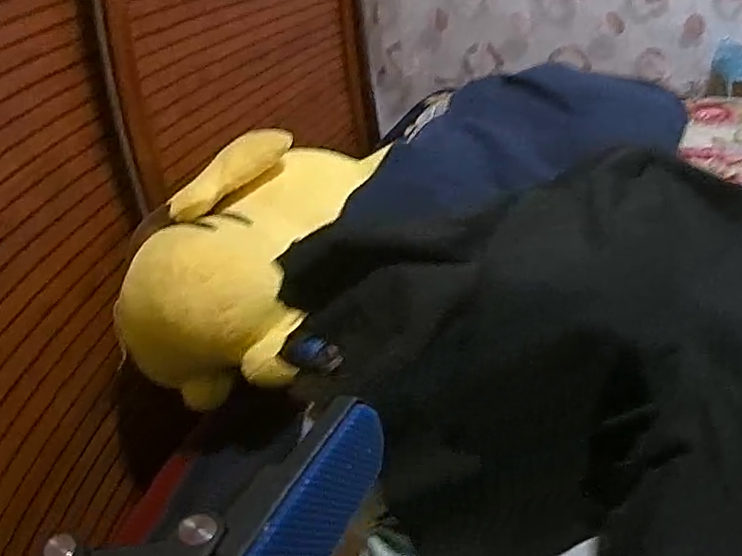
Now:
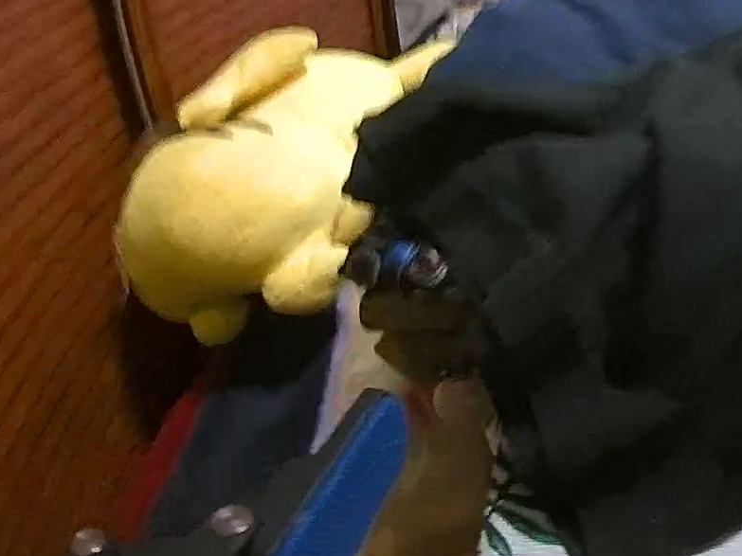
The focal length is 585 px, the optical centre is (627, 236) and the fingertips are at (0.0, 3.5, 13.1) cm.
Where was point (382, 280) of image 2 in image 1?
[302, 366]
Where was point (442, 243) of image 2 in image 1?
[338, 341]
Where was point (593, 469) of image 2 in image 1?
[431, 507]
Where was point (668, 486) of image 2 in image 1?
[484, 524]
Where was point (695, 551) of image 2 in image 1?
out of view
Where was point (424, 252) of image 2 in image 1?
[326, 347]
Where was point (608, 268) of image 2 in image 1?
[442, 363]
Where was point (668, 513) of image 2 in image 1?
[483, 544]
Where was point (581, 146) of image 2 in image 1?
[432, 271]
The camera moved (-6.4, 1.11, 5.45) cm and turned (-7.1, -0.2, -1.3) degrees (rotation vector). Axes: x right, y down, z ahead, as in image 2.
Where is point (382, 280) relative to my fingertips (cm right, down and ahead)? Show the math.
Same point in image 1: (302, 366)
Lens distortion: too large to triangulate
Estimated depth ≈ 17.3 cm
Right of the camera ≈ -7.7 cm
Down from the camera ≈ 1.4 cm
Offset = (right, down, depth) - fingertips = (-7.7, 1.4, 17.3) - (0.0, 3.5, 13.1) = (-7.7, -2.1, 4.2) cm
If I closed now, would that point be between the fingertips? no
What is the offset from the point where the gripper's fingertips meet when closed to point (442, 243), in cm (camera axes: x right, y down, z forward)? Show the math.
Same point in image 1: (338, 341)
Lens distortion: too large to triangulate
Estimated depth ≈ 16.8 cm
Right of the camera ≈ -5.5 cm
Down from the camera ≈ 0.2 cm
Offset = (right, down, depth) - fingertips = (-5.5, 0.2, 16.8) - (0.0, 3.5, 13.1) = (-5.5, -3.3, 3.7) cm
If I closed now, would that point be between the fingertips? no
